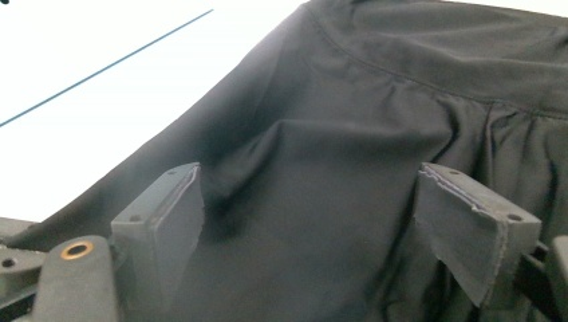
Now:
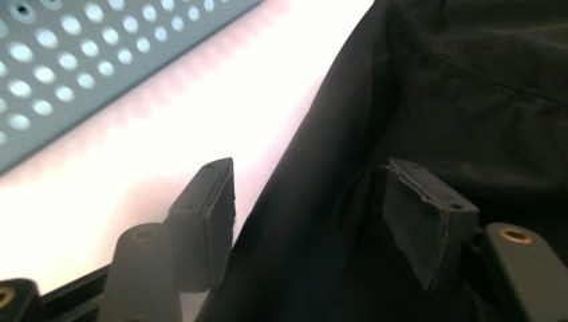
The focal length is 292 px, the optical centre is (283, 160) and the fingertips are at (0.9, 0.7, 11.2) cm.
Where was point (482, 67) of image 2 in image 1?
[374, 59]
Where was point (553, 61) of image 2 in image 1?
[419, 54]
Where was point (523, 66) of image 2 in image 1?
[401, 58]
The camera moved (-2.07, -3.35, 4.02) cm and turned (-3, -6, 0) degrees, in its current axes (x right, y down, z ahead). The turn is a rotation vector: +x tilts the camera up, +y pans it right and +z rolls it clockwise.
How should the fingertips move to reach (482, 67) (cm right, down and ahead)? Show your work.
In image 1: (374, 59)
Lens distortion: small
Without the rotation = (374, 59) rotated by (3, 6, 0) degrees = (411, 37)
Parallax in x = 411 - 482 = -71 px
Pixels from centre = 411 - 283 = 128 px
Depth = (focal length * move right - pixels from centre * move ahead) / parallax = (292 * (-2.07) - 128 * 4.02) / (-71) = (-604.44 - 514.56) / (-71) = -1119 / (-71) = 15.8 cm
Right of the camera = (x - centre x) * depth / focal length = (482 - 283) * 15.8 / 292 = 10.8 cm
Down from the camera = (y - centre y) * depth / focal length = (67 - 160) * 15.8 / 292 = -5.0 cm
Offset = (right, down, depth) - fingertips = (10.8, -5.0, 15.8) - (0.9, 0.7, 11.2) = (9.9, -5.7, 4.6) cm
Between the fingers? no
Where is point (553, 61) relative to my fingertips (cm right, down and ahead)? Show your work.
In image 1: (419, 54)
Lens distortion: small
Without the rotation = (419, 54) rotated by (3, 6, 0) degrees = (462, 30)
Parallax in x = 462 - 553 = -91 px
Pixels from centre = 462 - 283 = 179 px
Depth = (focal length * move right - pixels from centre * move ahead) / parallax = (292 * (-2.07) - 179 * 4.02) / (-91) = (-604.44 - 719.58) / (-91) = -1324.02 / (-91) = 14.5 cm
Right of the camera = (x - centre x) * depth / focal length = (553 - 283) * 14.5 / 292 = 13.4 cm
Down from the camera = (y - centre y) * depth / focal length = (61 - 160) * 14.5 / 292 = -4.9 cm
Offset = (right, down, depth) - fingertips = (13.4, -4.9, 14.5) - (0.9, 0.7, 11.2) = (12.5, -5.6, 3.3) cm
Between the fingers? no
